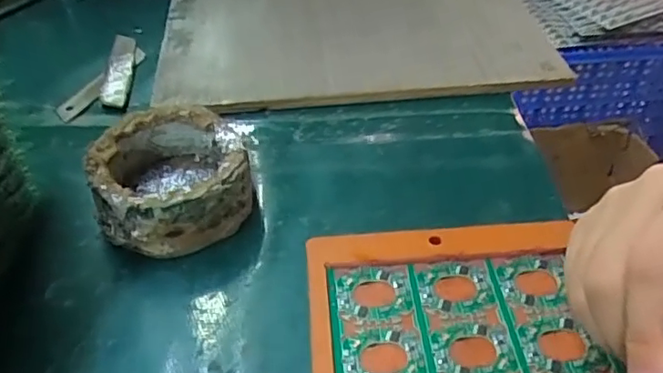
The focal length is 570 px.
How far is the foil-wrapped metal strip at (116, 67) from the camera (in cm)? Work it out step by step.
Edge pixels: (128, 36), (110, 107)
Physical size ≈ 5.6 cm
Apparent size = √((128 − 110)² + (107 − 36)²) = 73 px
Depth = focal length × physical size ÷ apparent size = 570 × 5.6 ÷ 73 = 43.7 cm
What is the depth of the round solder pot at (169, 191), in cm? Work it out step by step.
Edge pixels: (87, 183), (253, 183)
Physical size ≈ 9.2 cm
Apparent size = 253 − 87 = 166 px
Depth = focal length × physical size ÷ apparent size = 570 × 9.2 ÷ 166 = 31.6 cm
